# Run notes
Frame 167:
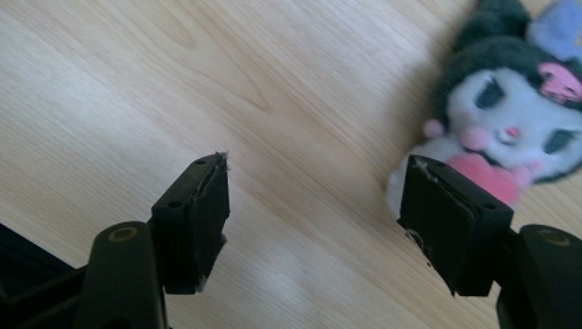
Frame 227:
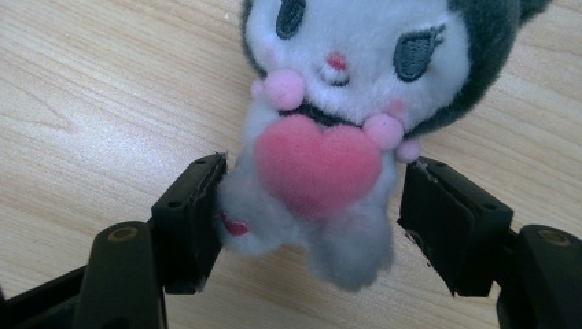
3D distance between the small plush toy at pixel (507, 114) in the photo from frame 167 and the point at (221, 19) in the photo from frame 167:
5.3 inches
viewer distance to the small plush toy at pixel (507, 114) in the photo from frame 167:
4.6 inches
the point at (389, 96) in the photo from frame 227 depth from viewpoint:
2.8 inches
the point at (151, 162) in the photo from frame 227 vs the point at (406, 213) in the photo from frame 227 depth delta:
1.0 inches
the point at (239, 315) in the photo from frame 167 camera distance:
6.8 inches
